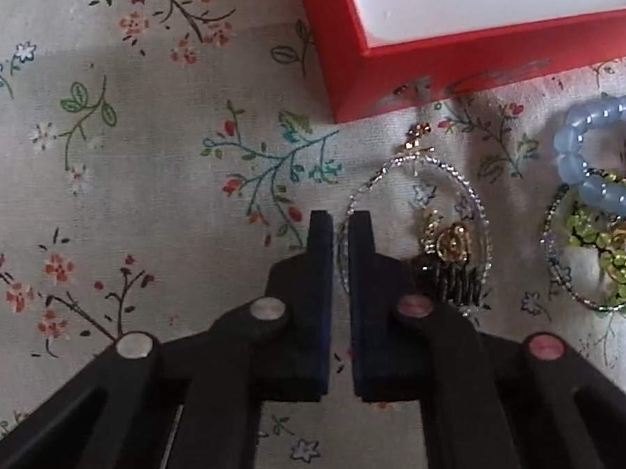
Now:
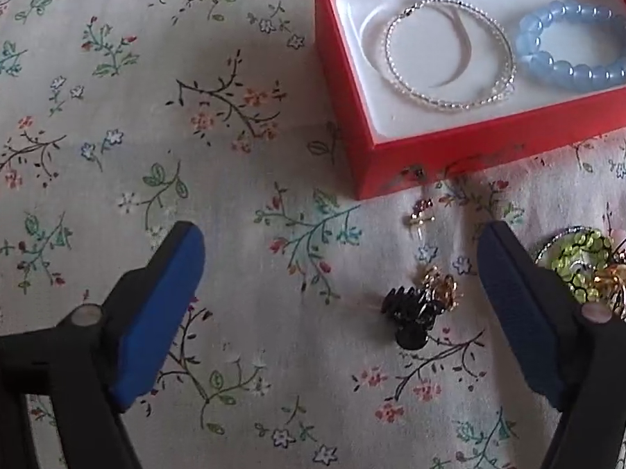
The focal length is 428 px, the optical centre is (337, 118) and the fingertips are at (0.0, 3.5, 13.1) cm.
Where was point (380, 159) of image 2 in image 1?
[371, 68]
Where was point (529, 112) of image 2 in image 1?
[551, 21]
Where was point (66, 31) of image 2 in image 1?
out of view
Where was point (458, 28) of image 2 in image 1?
out of view
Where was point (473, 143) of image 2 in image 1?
[485, 55]
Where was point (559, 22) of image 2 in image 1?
out of view
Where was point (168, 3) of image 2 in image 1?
out of view
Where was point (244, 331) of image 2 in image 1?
[194, 301]
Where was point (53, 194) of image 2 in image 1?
out of view
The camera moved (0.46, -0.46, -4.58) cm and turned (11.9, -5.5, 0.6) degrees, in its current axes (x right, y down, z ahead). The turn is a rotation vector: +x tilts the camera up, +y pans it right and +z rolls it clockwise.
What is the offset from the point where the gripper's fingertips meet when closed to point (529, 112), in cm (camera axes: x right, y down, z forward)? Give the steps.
In image 1: (551, 21)
Lens distortion: too large to triangulate
Depth ≈ 14.8 cm
Right of the camera ≈ 7.2 cm
Down from the camera ≈ -0.2 cm
From the fingertips = (right, down, depth) − fingertips = (7.2, -0.2, 14.8) − (0.0, 3.5, 13.1) = (7.2, -3.7, 1.7) cm
Between the fingers? no
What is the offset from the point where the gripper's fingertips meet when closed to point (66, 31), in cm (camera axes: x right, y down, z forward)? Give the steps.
In image 1: out of view, so can't triangulate
Depth ≈ 21.6 cm
Right of the camera ≈ -16.3 cm
Down from the camera ≈ -5.2 cm
From the fingertips = (right, down, depth) − fingertips = (-16.3, -5.2, 21.6) − (0.0, 3.5, 13.1) = (-16.3, -8.7, 8.5) cm
Between the fingers? no
